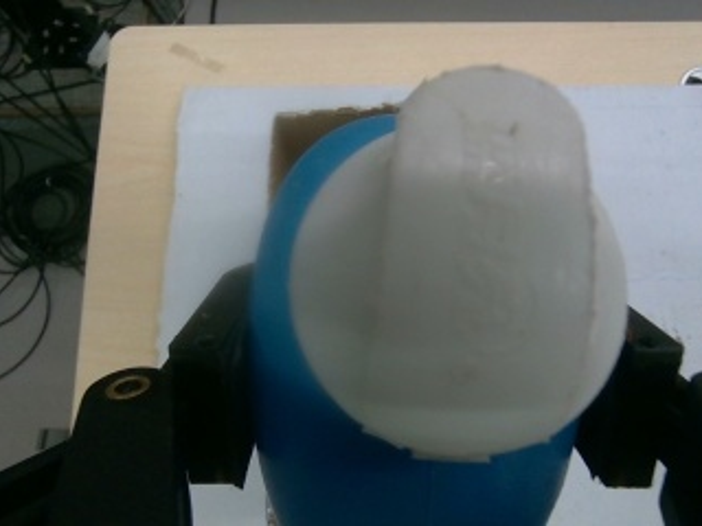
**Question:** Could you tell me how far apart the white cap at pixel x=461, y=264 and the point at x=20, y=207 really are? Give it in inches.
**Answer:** 52 in

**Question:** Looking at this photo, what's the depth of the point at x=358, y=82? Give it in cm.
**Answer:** 51 cm

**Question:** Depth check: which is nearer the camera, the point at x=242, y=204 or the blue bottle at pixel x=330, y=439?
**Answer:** the blue bottle at pixel x=330, y=439

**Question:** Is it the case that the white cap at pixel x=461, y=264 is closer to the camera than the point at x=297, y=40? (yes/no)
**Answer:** yes

